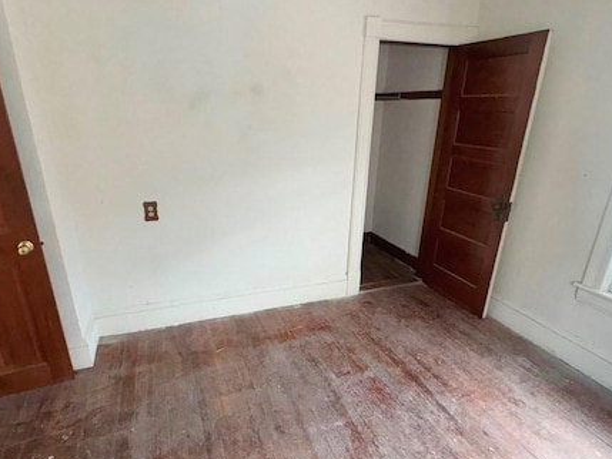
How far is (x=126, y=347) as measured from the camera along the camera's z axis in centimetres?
244

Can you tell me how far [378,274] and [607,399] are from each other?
1.90 m

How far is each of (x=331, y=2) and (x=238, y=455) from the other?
8.67ft

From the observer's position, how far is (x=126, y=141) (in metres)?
2.26

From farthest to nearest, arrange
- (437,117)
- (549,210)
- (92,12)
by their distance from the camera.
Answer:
1. (437,117)
2. (549,210)
3. (92,12)

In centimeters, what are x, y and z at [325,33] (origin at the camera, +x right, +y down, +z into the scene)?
(12, -125, 253)

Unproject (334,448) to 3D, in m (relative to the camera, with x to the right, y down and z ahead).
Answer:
(0.13, 1.04, 1.74)

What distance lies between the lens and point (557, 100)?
2421 mm

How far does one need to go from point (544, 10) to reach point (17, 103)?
2.98 metres

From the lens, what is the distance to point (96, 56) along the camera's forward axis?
209 centimetres

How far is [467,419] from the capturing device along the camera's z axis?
1944 mm

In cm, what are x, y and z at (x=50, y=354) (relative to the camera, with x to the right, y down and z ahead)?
(-142, 70, 203)

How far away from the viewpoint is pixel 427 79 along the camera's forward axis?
3468 millimetres

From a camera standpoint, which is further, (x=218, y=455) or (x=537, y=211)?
(x=537, y=211)

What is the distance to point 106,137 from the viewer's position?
222cm

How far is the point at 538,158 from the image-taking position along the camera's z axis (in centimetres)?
256

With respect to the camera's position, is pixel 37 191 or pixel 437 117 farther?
pixel 437 117

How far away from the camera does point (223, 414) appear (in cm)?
193

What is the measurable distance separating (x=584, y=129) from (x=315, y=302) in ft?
6.87

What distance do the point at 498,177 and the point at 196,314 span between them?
7.73ft

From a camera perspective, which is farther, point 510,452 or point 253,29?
point 253,29

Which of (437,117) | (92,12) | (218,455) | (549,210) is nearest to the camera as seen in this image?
(218,455)

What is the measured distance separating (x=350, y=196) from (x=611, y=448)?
6.79 feet
